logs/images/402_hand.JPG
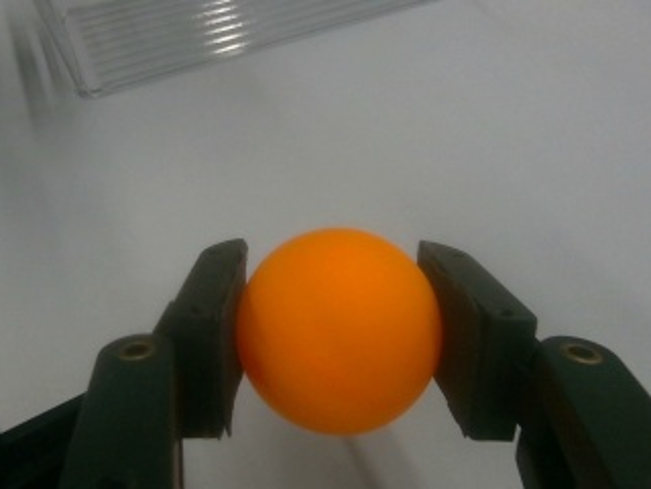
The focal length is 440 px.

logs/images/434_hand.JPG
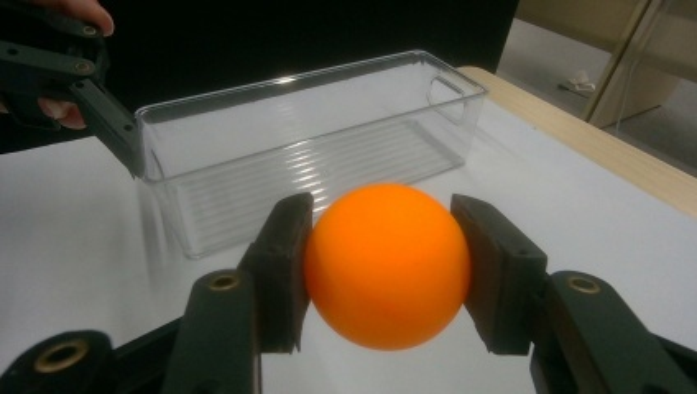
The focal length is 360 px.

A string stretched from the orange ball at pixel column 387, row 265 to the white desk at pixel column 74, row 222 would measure 30.4cm.
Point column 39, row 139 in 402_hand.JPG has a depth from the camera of 19.8cm.
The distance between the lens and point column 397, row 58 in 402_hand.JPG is 24.6cm.
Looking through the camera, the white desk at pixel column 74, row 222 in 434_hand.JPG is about 27.8cm away.
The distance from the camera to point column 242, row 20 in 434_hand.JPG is 91.0cm.
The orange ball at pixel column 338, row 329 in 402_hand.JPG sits 6.8cm from the camera.
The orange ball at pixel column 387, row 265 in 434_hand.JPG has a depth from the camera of 7.0cm.
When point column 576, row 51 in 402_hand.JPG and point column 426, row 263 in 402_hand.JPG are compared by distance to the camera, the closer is point column 426, row 263 in 402_hand.JPG.
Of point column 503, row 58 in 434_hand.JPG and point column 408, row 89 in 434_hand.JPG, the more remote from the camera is point column 503, row 58 in 434_hand.JPG.
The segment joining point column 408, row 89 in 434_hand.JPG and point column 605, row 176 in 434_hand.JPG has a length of 19.8cm.
